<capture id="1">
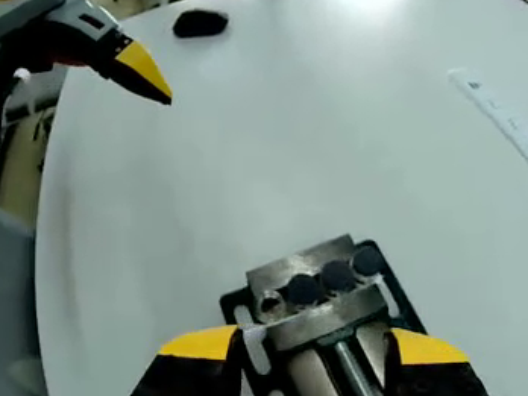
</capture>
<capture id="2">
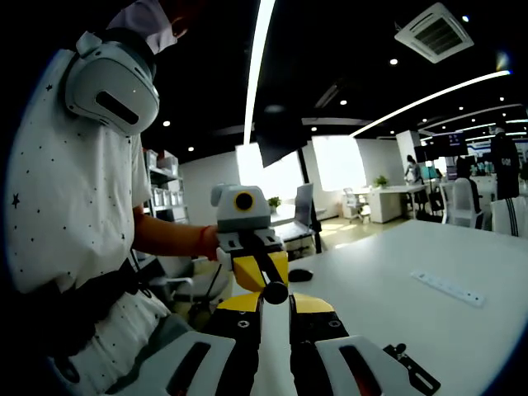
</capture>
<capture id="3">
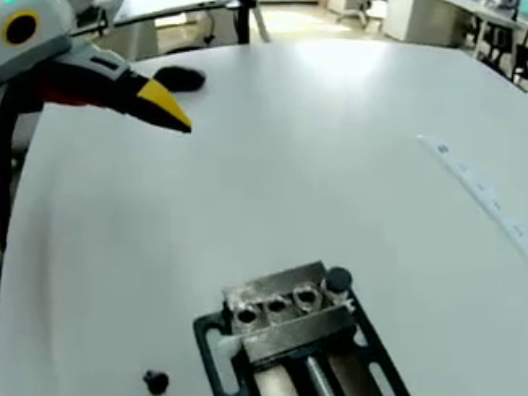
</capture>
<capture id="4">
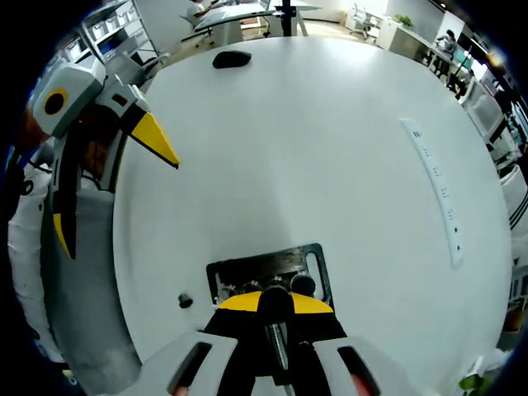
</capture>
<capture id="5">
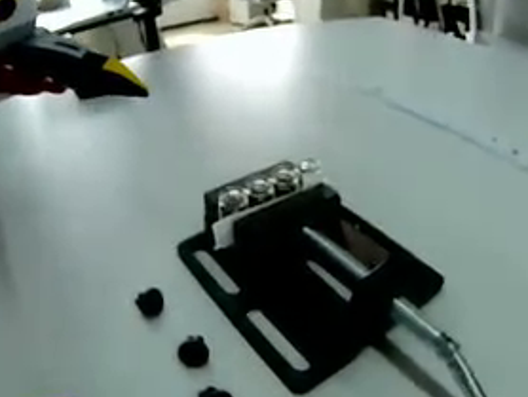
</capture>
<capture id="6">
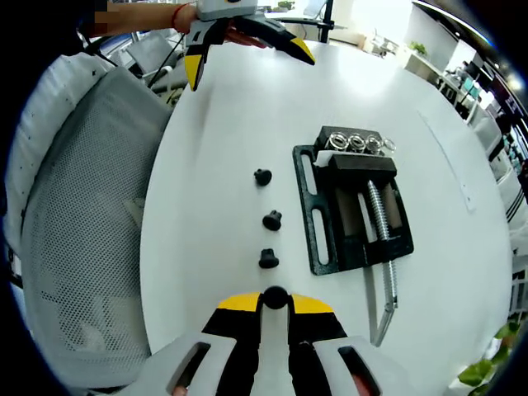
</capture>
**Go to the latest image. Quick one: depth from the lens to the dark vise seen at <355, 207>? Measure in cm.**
Its depth is about 15.7 cm.

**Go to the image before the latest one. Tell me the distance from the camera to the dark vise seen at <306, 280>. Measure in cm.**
About 26.3 cm.

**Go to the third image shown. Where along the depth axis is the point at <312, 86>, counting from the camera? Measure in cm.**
Roughly 58.7 cm from the viewpoint.

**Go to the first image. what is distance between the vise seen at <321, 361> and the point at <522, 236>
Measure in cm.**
Around 23.5 cm, point to point.

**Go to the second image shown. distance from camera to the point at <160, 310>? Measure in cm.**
Estimated at 23.6 cm.

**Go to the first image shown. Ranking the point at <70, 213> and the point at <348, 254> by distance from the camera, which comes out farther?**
The point at <70, 213>, I'd say.

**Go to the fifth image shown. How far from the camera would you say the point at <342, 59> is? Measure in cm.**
It's 73.4 cm away.

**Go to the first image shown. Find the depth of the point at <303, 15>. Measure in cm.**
It's 49.5 cm away.

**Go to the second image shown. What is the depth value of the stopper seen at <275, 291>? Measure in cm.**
The camera is 14.6 cm from the stopper seen at <275, 291>.

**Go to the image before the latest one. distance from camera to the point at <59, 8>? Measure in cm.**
About 250.3 cm.

